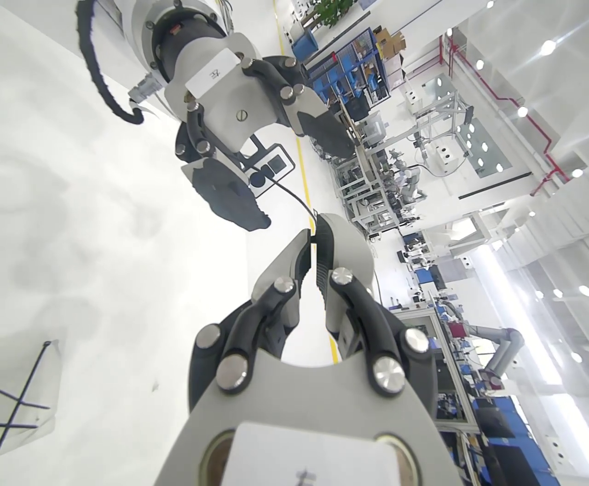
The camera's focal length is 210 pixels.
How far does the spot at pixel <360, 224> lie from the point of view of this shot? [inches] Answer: around 178.2 inches
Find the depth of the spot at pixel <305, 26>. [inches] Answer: around 195.4 inches
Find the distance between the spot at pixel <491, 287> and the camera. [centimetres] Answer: around 646.9 centimetres
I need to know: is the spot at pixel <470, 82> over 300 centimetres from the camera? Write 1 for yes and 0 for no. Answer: 1
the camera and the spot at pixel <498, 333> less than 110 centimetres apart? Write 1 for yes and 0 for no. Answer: 0
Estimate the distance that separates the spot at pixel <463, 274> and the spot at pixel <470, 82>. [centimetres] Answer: around 602.5 centimetres
